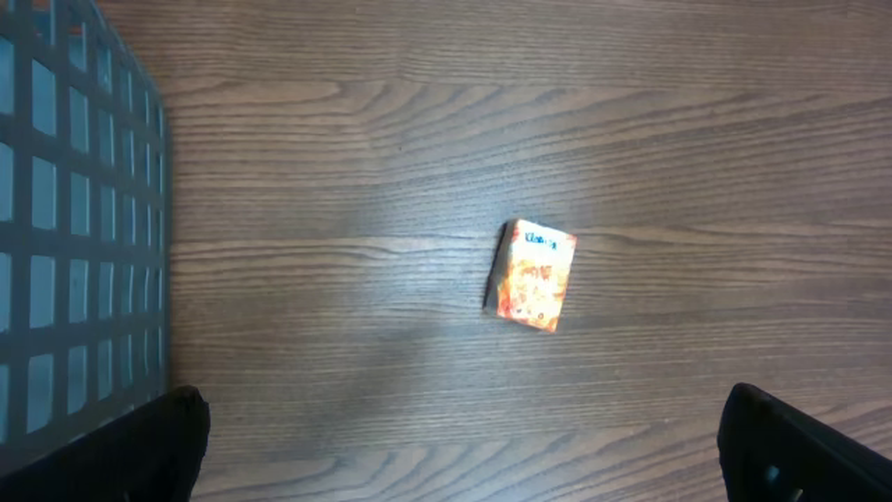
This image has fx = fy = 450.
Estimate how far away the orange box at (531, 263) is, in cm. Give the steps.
True size: about 7.5 cm
Edge pixels: (516, 323), (542, 225)
Size in pixels = sqrt((542 - 516)^2 + (323 - 225)^2) = 101 px
Depth = focal length * true size / size in pixels = 450 * 7.5 / 101 = 33.4 cm
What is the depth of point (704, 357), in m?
0.381
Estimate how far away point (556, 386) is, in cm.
36.1
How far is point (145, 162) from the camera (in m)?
0.276
